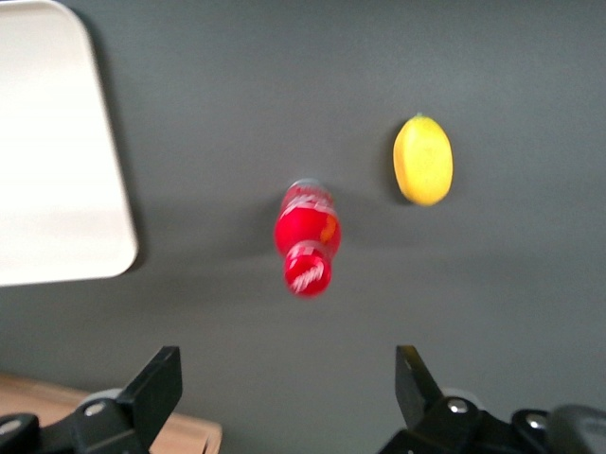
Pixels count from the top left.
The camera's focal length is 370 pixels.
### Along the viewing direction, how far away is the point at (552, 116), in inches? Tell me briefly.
Its depth is about 14.6 inches.

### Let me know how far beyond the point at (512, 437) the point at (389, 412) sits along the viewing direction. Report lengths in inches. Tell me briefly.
My estimate is 14.8 inches.

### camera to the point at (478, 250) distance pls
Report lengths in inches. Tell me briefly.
The camera is 16.0 inches from the point at (478, 250).

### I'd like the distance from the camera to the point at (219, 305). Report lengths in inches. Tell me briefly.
The camera is 16.3 inches from the point at (219, 305).

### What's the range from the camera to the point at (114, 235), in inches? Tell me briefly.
Somewhere near 15.2 inches.

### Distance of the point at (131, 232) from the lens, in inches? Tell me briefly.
The depth is 15.2 inches.

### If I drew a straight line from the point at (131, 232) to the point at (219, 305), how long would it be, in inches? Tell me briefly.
That's roughly 4.9 inches.

